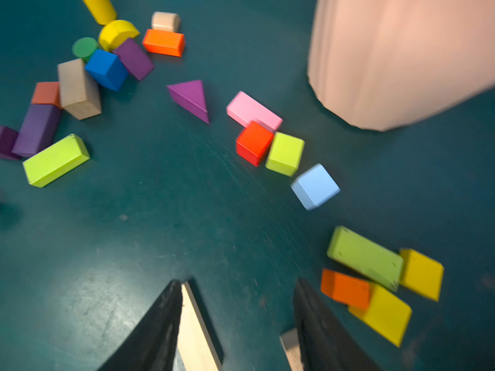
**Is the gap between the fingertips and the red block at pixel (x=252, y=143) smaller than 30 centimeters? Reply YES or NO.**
YES

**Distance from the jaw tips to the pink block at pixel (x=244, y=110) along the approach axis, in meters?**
0.191

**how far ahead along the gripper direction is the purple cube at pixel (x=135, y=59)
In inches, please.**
9.5

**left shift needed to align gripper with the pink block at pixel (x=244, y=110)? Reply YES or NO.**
NO

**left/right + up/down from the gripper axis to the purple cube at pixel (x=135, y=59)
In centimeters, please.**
13.1 left / 9.2 up

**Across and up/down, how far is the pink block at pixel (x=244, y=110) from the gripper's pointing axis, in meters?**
0.011 right / 0.041 up

